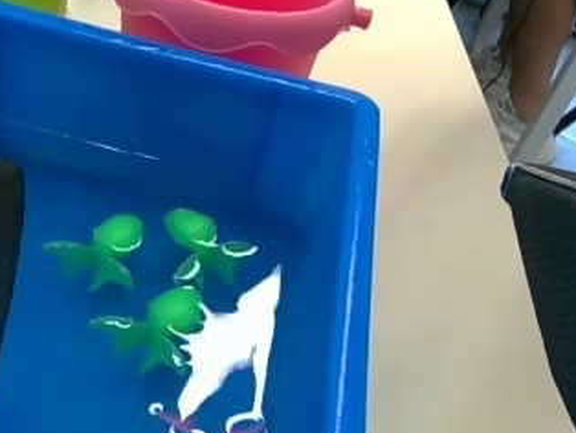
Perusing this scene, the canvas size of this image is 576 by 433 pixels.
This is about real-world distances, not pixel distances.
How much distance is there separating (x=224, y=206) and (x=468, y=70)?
27.6 cm

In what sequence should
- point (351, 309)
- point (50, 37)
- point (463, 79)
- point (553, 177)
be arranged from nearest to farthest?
point (553, 177)
point (351, 309)
point (50, 37)
point (463, 79)

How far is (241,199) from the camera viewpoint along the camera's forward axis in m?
0.312

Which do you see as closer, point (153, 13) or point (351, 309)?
point (351, 309)

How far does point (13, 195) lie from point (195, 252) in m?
0.207

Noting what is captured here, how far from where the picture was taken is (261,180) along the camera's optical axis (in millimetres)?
307

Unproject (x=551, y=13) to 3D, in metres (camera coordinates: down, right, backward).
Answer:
(-0.385, 0.495, -1.417)

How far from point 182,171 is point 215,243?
36 millimetres

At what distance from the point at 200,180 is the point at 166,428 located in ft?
0.376

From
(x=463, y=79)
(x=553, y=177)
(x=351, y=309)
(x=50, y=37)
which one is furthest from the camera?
(x=463, y=79)

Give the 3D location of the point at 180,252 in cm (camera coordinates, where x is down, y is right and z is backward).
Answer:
(1.5, -4.6, -30.0)

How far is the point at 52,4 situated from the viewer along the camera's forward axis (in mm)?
324

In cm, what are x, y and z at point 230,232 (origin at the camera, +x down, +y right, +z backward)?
(0.7, -2.6, -31.4)

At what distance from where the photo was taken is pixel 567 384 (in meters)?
0.088

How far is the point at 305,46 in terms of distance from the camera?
32.1 centimetres

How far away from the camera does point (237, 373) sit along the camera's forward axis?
0.259 meters

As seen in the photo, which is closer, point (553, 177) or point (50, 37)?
point (553, 177)

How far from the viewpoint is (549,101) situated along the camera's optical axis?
140.4 cm

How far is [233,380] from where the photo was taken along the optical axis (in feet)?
0.840

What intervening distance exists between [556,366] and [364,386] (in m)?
0.106

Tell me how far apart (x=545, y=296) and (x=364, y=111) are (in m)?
0.201

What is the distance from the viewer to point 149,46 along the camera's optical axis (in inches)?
11.22
